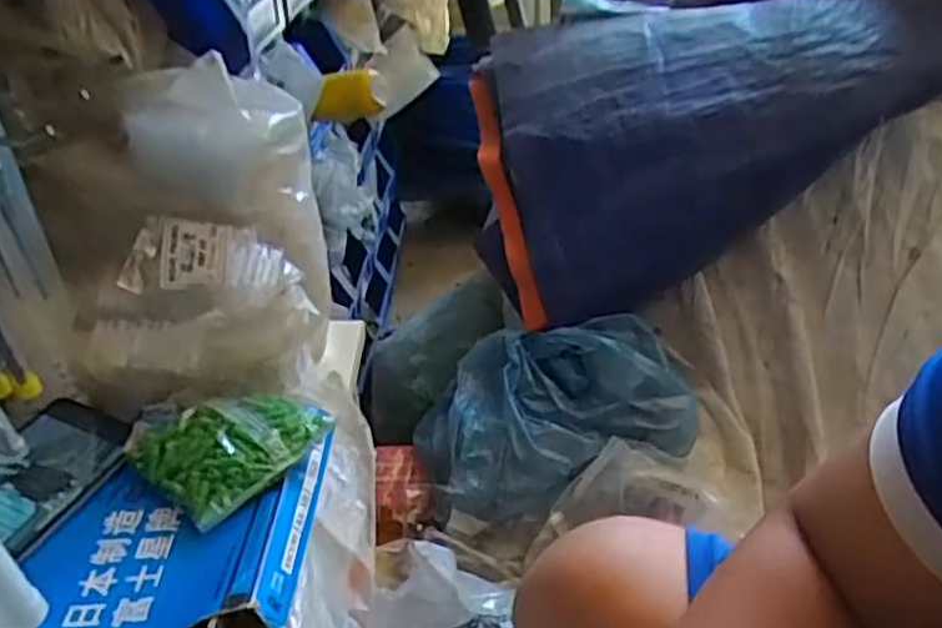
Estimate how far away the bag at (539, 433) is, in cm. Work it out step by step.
Edge pixels: (422, 469), (678, 360)
Actual span ≈ 31.5 cm
Span in pixels = √((678 − 422)² + (469 − 360)²) = 278 px
Focal length ≈ 790 px
Distance from the camera = focal length × actual span ÷ span in pixels = 790 × 31.5 ÷ 278 = 89.5 cm
